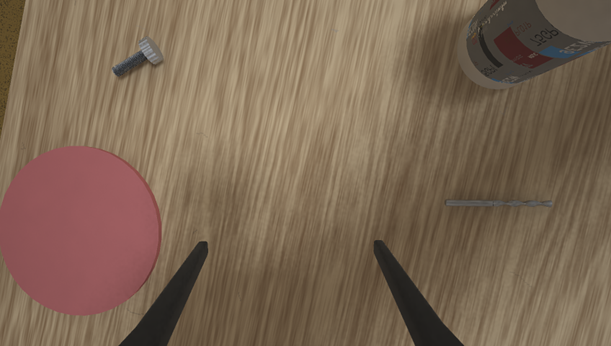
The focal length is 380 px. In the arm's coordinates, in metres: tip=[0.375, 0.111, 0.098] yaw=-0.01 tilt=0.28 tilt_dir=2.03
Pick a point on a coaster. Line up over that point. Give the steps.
Coaster: at (80, 230)
Going straight down, the gripper lands at: (308, 216)
Gap right in the picture ≈ -0.132 m
Gap up in the picture ≈ -0.009 m
Picture right, in the arm's axes = (cos(yaw), sin(yaw)) = (cos(-0.01), sin(-0.01)) = (1.000, -0.010)
Picture up, in the arm's axes = (-sin(yaw), cos(yaw)) = (0.010, 1.000)
Move = gap right · picture right + gap up · picture up = -0.132 · (1.000, -0.010) + (-0.009) · (0.010, 1.000) = (-0.132, -0.008) m
New position = tip + move = (0.375, 0.111) + (-0.132, -0.008) = (0.243, 0.103) m
Length of the move = √((-0.132)² + (-0.008)²) = 0.132 m
Lined up already (within 0.02 m)? 0.132 ≥ 0.02, so no
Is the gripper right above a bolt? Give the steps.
Bolt: at (140, 57)
Going straight down, the gripper lands at: (308, 216)
Gap right in the picture ≈ -0.091 m
Gap up in the picture ≈ 0.087 m
Picture right, in the arm's axes = (cos(yaw), sin(yaw)) = (cos(-0.01), sin(-0.01)) = (1.000, -0.010)
Picture up, in the arm's axes = (-sin(yaw), cos(yaw)) = (0.010, 1.000)
Move = gap right · picture right + gap up · picture up = -0.091 · (1.000, -0.010) + 0.087 · (0.010, 1.000) = (-0.090, 0.088) m
New position = tip + move = (0.375, 0.111) + (-0.090, 0.088) = (0.285, 0.199) m
Length of the move = √((-0.090)² + 0.088²) = 0.126 m
Lined up (within 0.02 m)? 0.126 ≥ 0.02, so no
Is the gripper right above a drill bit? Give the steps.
Drill bit: at (495, 202)
Going straight down, the gripper lands at: (308, 216)
Gap right in the picture ≈ 0.099 m
Gap up in the picture ≈ 0.009 m
Picture right, in the arm's axes = (cos(yaw), sin(yaw)) = (cos(-0.01), sin(-0.01)) = (1.000, -0.010)
Picture up, in the arm's axes = (-sin(yaw), cos(yaw)) = (0.010, 1.000)
Move = gap right · picture right + gap up · picture up = 0.099 · (1.000, -0.010) + 0.009 · (0.010, 1.000) = (0.099, 0.008) m
New position = tip + move = (0.375, 0.111) + (0.099, 0.008) = (0.474, 0.119) m
Length of the move = √(0.099² + 0.008²) = 0.099 m
Lined up (within 0.02 m)? 0.099 ≥ 0.02, so no
